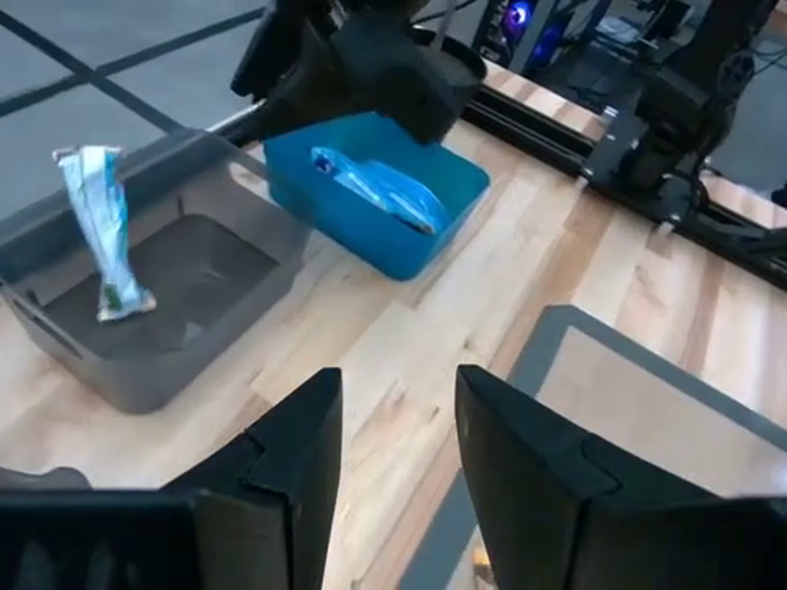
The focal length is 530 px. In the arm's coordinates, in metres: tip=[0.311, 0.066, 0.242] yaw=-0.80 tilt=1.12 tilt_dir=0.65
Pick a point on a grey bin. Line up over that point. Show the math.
Grey bin: at (25, 269)
Spot straight below the gripper: below the image
Error right in the image ≈ -0.187 m
Error up in the image ≈ 0.193 m
Image right, in the arm's axes = (cos(yaw), sin(yaw)) = (cos(-0.80), sin(-0.80)) = (0.697, -0.717)
Image up, in the arm's axes = (-sin(yaw), cos(yaw)) = (0.717, 0.697)
Move = error right · image right + error up · image up = -0.187 · (0.697, -0.717) + 0.193 · (0.717, 0.697) = (0.008, 0.269) m
New position = tip + move = (0.311, 0.066) + (0.008, 0.269) = (0.319, 0.335) m
Length of the move = √(0.008² + 0.269²) = 0.269 m
Lined up to begin with (within 0.02 m)? 0.269 ≥ 0.02, so no
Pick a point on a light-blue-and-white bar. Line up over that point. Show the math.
Light-blue-and-white bar: at (100, 230)
Spot straight below the gripper: below the image
Error right in the image ≈ -0.144 m
Error up in the image ≈ 0.215 m
Image right, in the arm's axes = (cos(yaw), sin(yaw)) = (cos(-0.80), sin(-0.80)) = (0.697, -0.717)
Image up, in the arm's axes = (-sin(yaw), cos(yaw)) = (0.717, 0.697)
Move = error right · image right + error up · image up = -0.144 · (0.697, -0.717) + 0.215 · (0.717, 0.697) = (0.054, 0.253) m
New position = tip + move = (0.311, 0.066) + (0.054, 0.253) = (0.365, 0.319) m
Length of the move = √(0.054² + 0.253²) = 0.259 m
Lined up to begin with (within 0.02 m)? 0.259 ≥ 0.02, so no
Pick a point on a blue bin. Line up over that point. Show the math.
Blue bin: at (410, 246)
Spot straight below the gripper: below the image
Error right in the image ≈ 0.083 m
Error up in the image ≈ 0.276 m
Image right, in the arm's axes = (cos(yaw), sin(yaw)) = (cos(-0.80), sin(-0.80)) = (0.697, -0.717)
Image up, in the arm's axes = (-sin(yaw), cos(yaw)) = (0.717, 0.697)
Move = error right · image right + error up · image up = 0.083 · (0.697, -0.717) + 0.276 · (0.717, 0.697) = (0.256, 0.133) m
New position = tip + move = (0.311, 0.066) + (0.256, 0.133) = (0.567, 0.199) m
Length of the move = √(0.256² + 0.133²) = 0.288 m
Lined up to begin with (within 0.02 m)? 0.288 ≥ 0.02, so no
